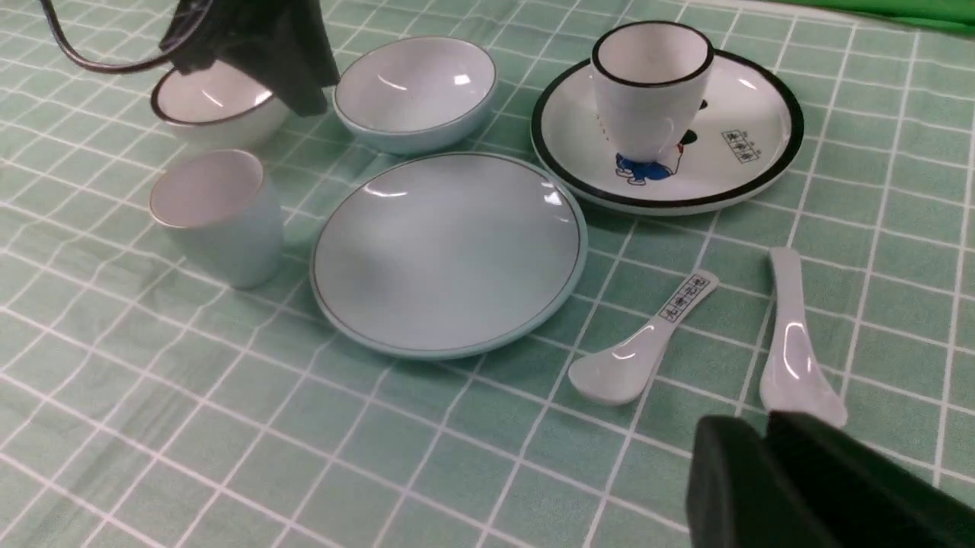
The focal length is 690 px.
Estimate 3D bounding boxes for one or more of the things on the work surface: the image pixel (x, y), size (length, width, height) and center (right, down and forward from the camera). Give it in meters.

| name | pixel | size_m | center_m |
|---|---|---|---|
| white spoon | [618, 374] | [0.119, 0.032, 0.025] | [0.098, 0.037, 0.393] |

